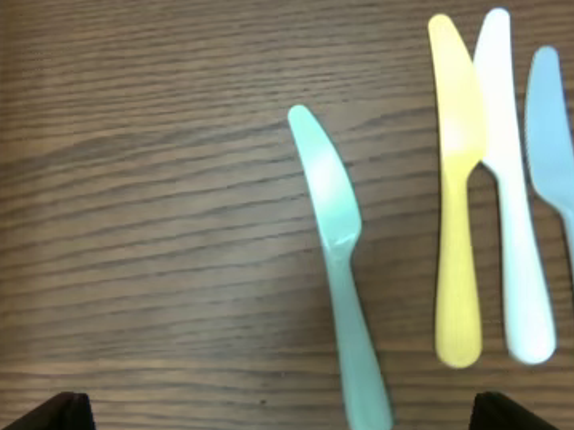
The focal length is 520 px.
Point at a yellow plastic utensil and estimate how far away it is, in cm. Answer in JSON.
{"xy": [458, 85], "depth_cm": 25.8}
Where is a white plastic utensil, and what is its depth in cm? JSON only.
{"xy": [525, 288], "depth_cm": 25.7}
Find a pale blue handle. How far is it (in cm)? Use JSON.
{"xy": [368, 410], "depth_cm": 26.1}
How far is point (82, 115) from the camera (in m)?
0.28
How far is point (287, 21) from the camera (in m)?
0.27
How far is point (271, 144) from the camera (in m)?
0.27
